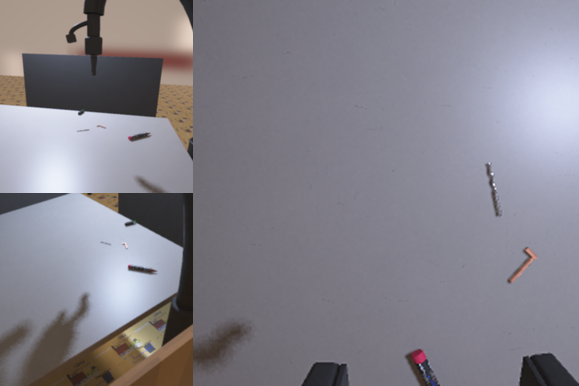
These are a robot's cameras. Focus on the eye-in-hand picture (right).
**Question:** Need depth of the marker at (430,380) from the camera. Answer in a sentence.
**Answer:** From the lens, the marker at (430,380) is about 35.4 centimetres away.

**Question:** How far off is the hex key at (529,261) from whoever took this picture? Answer in a sentence.
**Answer:** The camera sees the hex key at (529,261) at a depth of 34.6 centimetres.

**Question:** Report the depth value at point (270,0). Answer in a sentence.
**Answer:** Measured from the camera, point (270,0) is 33.4 centimetres away.

**Question:** Estimate how far from the lens point (198,246) is. Answer in a sentence.
**Answer:** Point (198,246) is at a depth of 36.5 centimetres.

**Question:** Estimate the distance from the camera to point (349,43). Answer in a sentence.
**Answer:** Seen from the camera, point (349,43) lies at a depth of 33.6 centimetres.

**Question:** how far the marker at (430,380) from the hex key at (529,261)
Answer in a sentence.
**Answer:** The distance of the marker at (430,380) from the hex key at (529,261) is about 17.1 centimetres.

**Question:** What's the z-distance of point (262,302) from the camera? Answer in a sentence.
**Answer:** The depth of point (262,302) is 36.9 centimetres.

**Question:** What's the depth of point (449,25) in this frame? Answer in a sentence.
**Answer:** Measured from the camera, point (449,25) is 33.0 centimetres away.

